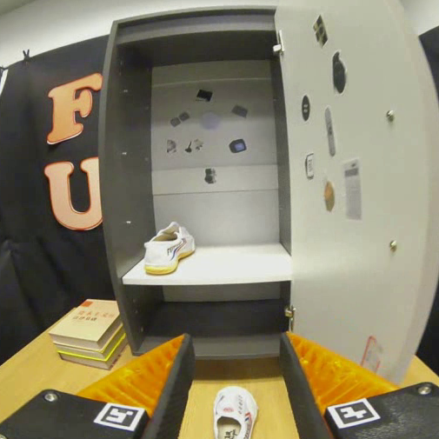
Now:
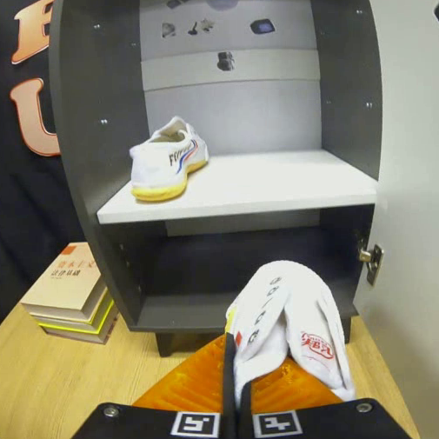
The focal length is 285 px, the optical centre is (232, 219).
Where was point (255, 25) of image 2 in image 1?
[232, 145]
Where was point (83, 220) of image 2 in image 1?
[113, 279]
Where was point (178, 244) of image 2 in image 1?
[170, 306]
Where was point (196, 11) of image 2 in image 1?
[191, 131]
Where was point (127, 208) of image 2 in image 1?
[140, 276]
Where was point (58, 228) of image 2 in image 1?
[73, 288]
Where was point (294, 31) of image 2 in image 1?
[261, 149]
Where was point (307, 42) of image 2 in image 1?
[270, 157]
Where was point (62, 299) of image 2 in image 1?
[81, 334]
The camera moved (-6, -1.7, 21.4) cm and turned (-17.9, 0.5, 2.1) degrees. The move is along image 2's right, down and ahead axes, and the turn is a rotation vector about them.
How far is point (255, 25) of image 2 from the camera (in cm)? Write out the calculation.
Same point in image 1: (232, 145)
Lens distortion: too large to triangulate
Depth ≈ 42.0 cm
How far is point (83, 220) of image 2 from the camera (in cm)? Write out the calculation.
Same point in image 1: (113, 279)
Lens distortion: too large to triangulate
Depth ≈ 27.2 cm
